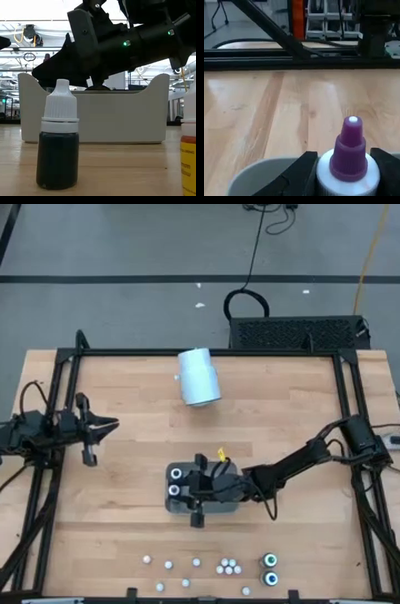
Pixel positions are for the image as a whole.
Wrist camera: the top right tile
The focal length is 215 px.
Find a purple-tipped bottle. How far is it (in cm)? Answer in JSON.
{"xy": [348, 162], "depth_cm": 7.7}
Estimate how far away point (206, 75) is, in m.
0.310
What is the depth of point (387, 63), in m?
0.358
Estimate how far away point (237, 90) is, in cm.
28.0
